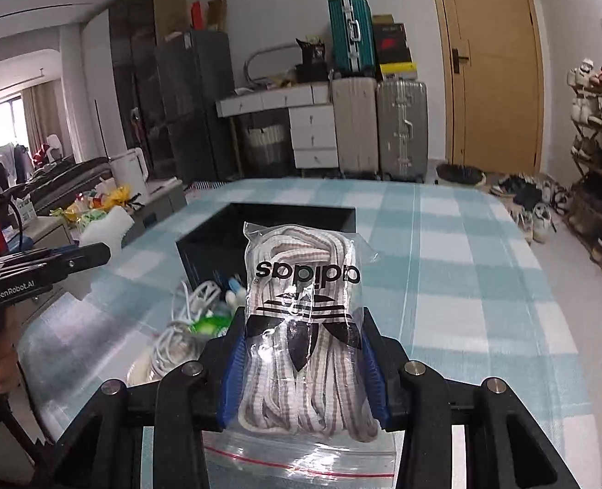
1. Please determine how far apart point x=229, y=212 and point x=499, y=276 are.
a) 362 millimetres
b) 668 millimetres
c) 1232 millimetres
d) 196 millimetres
a
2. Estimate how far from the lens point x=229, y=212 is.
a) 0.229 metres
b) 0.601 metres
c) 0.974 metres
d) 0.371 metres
d
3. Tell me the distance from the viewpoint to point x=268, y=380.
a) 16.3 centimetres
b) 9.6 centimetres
b
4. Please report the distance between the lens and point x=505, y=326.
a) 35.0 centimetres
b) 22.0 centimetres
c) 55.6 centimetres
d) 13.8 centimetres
b
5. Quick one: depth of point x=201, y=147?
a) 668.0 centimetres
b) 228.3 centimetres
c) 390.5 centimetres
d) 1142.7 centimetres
b
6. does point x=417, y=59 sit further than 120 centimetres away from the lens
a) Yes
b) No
a
